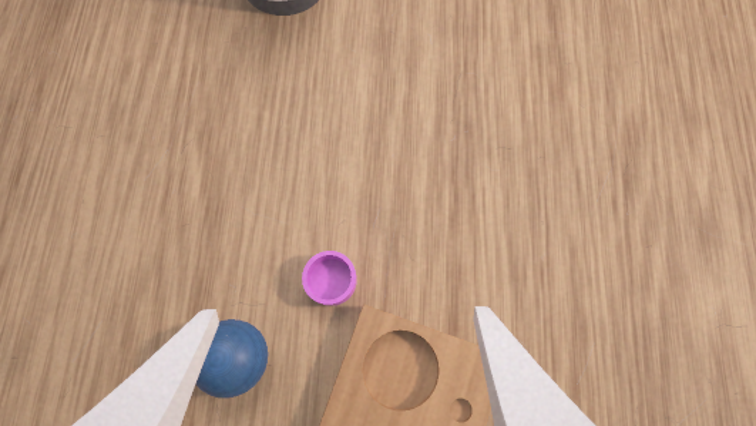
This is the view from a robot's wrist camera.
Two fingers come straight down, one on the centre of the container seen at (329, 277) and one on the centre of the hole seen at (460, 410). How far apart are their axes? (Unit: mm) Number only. 101
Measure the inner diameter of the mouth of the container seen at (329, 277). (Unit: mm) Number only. 25
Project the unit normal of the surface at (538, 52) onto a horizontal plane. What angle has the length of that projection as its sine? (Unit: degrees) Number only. 0
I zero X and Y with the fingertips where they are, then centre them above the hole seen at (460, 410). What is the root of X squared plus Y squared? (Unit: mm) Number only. 63
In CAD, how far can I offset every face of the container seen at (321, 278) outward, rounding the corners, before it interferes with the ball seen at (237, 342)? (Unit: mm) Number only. 32
